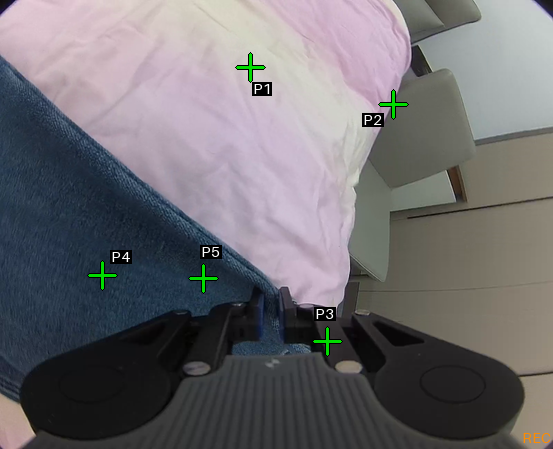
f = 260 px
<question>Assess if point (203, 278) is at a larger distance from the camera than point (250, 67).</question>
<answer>No</answer>
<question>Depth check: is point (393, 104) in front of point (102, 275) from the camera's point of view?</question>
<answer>No</answer>
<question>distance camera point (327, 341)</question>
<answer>Somewhere near 6.9cm.</answer>
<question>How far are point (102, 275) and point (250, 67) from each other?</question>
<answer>That's roughly 25.5cm.</answer>
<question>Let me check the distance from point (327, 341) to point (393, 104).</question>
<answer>The distance is about 78.7cm.</answer>
